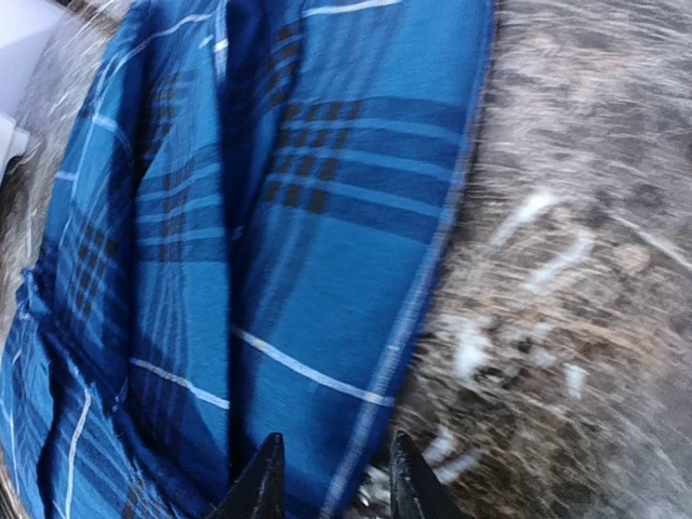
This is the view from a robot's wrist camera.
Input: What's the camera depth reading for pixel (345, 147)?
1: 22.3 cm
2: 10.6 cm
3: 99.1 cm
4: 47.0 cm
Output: 2
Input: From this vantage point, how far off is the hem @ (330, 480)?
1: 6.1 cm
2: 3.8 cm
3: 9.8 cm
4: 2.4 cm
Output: 3
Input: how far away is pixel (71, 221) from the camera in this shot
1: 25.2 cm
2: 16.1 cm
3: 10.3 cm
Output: 2
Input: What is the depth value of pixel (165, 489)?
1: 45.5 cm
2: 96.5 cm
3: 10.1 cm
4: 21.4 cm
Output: 3
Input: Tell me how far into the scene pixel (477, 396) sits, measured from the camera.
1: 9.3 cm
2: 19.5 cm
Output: 1
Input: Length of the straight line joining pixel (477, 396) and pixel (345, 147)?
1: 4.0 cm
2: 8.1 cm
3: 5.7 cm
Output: 2
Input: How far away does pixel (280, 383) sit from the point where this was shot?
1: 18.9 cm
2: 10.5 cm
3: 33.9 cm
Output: 2
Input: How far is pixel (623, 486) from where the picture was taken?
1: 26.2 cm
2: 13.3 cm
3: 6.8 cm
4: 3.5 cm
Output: 3
